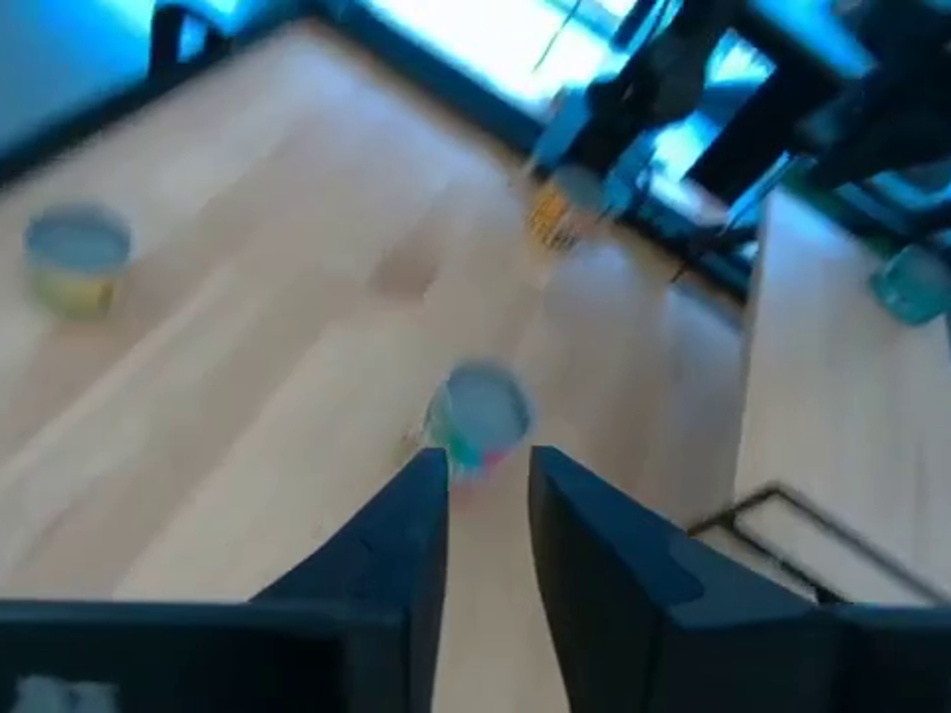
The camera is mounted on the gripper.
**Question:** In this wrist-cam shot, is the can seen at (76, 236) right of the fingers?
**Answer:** no

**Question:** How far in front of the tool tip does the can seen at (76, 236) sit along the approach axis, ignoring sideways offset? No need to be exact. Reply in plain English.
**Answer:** Around 33 cm forward.

